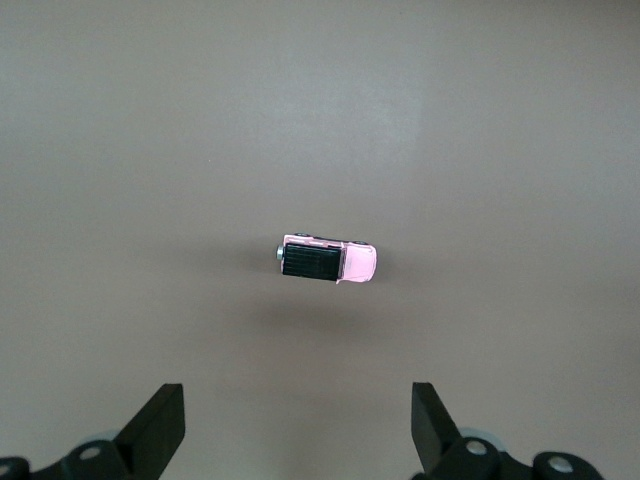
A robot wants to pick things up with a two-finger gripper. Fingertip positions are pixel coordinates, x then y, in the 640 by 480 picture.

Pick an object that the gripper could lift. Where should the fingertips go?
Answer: [[323, 283], [330, 232]]

